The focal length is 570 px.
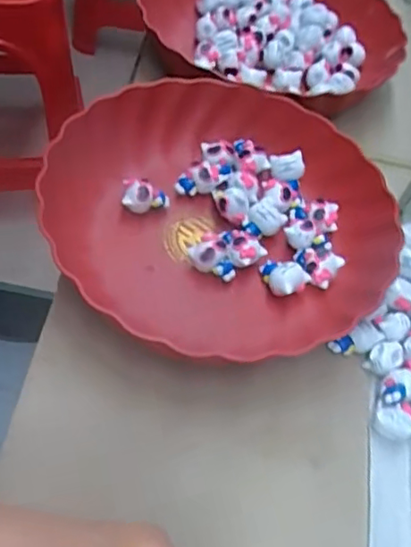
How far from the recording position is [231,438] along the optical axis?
35.1cm

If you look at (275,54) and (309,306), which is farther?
(275,54)

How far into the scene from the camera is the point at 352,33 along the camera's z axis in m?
0.60

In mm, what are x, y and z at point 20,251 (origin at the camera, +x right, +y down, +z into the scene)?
(-428, -50, 1301)

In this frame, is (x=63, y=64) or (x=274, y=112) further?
(x=63, y=64)

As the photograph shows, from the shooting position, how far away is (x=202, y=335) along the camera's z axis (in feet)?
1.27

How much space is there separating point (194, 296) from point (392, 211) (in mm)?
154

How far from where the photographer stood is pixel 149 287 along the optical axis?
1.294ft

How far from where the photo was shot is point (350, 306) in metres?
0.38

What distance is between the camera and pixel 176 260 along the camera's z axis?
1.364 ft

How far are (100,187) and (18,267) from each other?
975 millimetres

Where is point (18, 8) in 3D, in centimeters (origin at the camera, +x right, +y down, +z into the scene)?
(-32.3, -45.2, 101.3)

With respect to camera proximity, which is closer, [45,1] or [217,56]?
[217,56]

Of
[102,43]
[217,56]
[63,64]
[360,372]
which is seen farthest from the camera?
[102,43]

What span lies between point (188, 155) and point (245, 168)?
0.05 metres

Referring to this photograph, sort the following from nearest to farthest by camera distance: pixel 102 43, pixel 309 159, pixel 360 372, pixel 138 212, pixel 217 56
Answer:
1. pixel 360 372
2. pixel 138 212
3. pixel 309 159
4. pixel 217 56
5. pixel 102 43

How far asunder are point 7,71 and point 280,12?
104.1 cm

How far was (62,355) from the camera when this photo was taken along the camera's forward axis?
345 millimetres

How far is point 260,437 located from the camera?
0.35 meters

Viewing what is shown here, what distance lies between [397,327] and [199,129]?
0.731 feet

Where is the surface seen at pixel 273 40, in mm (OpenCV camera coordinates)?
(65, -221, 573)

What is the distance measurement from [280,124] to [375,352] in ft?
0.66

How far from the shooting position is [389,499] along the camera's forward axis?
331 millimetres
